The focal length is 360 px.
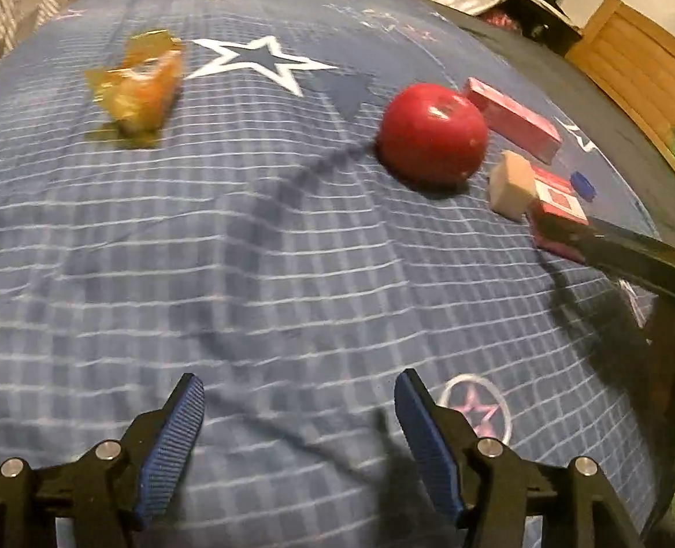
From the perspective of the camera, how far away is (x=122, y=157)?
17.4 cm

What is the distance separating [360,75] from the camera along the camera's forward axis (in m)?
0.34

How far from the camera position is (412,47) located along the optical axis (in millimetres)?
473

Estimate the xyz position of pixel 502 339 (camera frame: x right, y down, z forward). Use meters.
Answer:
(0.094, 0.035, 0.183)

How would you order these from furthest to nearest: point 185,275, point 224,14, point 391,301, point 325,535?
point 224,14 > point 391,301 > point 185,275 > point 325,535

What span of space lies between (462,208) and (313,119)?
4.98 inches

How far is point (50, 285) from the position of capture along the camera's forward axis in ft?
0.38

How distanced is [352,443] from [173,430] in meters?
0.07

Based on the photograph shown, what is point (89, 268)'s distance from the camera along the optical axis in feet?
0.41

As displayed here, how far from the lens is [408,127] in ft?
0.73

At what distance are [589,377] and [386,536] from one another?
182 mm

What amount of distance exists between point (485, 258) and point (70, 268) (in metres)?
0.23

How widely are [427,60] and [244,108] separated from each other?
353mm

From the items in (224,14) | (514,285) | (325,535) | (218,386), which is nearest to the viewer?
(325,535)

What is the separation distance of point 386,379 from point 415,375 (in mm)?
36

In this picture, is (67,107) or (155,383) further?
(67,107)

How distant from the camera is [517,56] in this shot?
30.98 inches

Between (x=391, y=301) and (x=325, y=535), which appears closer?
(x=325, y=535)

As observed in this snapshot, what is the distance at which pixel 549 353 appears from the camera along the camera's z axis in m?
0.19

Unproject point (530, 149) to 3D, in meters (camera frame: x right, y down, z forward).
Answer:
(0.234, -0.151, 0.364)

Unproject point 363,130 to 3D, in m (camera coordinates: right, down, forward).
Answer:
(0.022, -0.111, 0.260)

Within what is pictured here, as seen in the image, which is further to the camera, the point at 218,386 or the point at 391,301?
the point at 391,301

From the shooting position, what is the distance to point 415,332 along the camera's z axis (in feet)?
0.54
